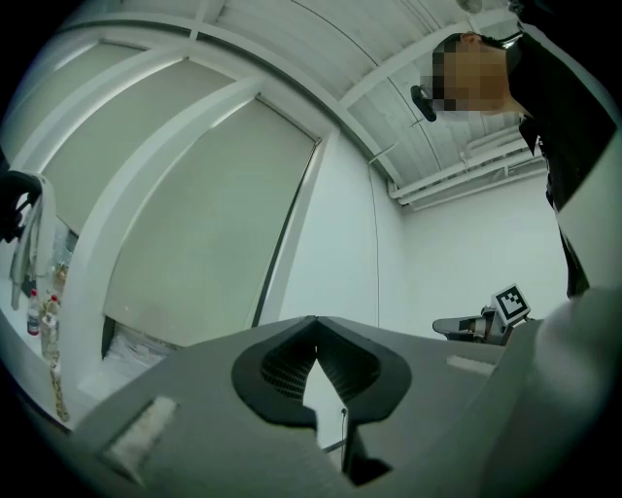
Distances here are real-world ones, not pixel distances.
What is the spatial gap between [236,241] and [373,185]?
1.391 meters

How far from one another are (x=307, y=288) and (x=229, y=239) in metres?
0.454

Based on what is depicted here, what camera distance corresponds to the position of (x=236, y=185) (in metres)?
0.741

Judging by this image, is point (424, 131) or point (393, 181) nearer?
point (424, 131)

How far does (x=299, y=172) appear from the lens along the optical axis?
1061 mm

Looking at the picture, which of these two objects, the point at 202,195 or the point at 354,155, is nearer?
the point at 202,195

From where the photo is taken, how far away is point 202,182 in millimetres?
623

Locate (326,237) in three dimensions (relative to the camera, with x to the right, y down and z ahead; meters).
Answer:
(0.074, -0.043, 0.802)

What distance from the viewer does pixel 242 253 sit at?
0.708 m

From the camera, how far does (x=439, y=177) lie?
1180 mm

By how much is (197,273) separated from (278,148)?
98.8 centimetres

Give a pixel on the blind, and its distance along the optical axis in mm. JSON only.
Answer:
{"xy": [205, 234], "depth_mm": 607}

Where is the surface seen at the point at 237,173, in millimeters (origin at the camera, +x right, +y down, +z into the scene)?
(-438, -421, 753)

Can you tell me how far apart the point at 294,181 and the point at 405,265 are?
1.505m

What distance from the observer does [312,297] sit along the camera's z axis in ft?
2.192

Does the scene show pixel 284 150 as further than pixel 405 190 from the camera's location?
No

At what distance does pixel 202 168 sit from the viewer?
24.66 inches

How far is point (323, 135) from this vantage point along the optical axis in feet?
4.029
